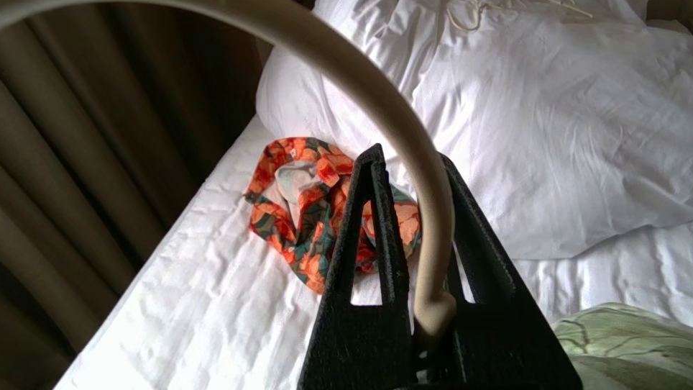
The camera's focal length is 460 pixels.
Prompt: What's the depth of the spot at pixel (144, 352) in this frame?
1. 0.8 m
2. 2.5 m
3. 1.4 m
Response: 1. 0.8 m

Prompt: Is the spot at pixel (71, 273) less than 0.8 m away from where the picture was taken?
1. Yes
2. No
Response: 2. No

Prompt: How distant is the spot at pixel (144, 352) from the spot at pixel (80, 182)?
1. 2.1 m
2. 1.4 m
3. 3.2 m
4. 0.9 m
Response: 4. 0.9 m

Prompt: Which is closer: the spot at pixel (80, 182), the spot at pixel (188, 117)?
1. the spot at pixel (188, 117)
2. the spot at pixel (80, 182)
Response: 2. the spot at pixel (80, 182)

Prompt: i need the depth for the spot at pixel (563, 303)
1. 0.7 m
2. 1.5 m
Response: 1. 0.7 m

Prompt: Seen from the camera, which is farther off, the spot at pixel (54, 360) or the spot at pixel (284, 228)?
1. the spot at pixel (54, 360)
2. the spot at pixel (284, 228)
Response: 1. the spot at pixel (54, 360)

